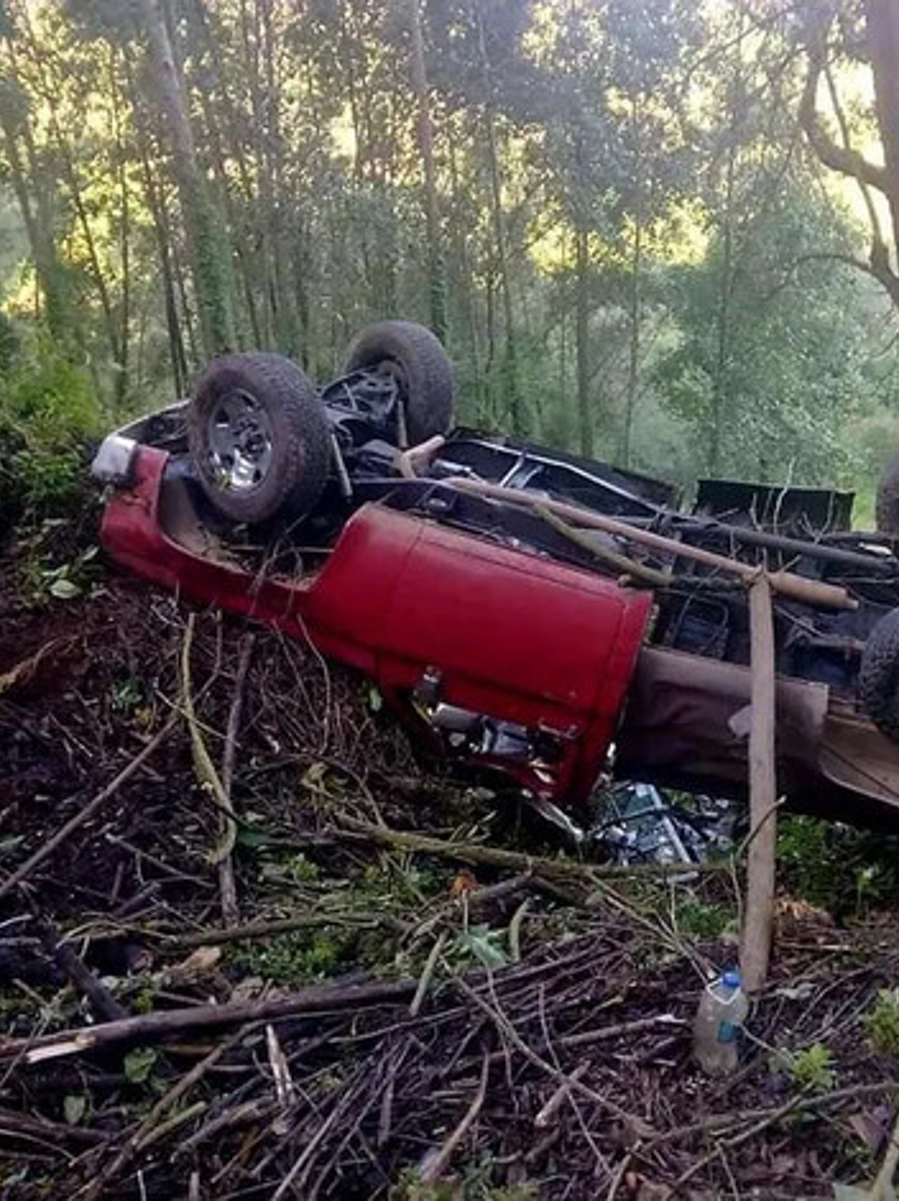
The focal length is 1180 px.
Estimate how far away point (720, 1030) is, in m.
2.61
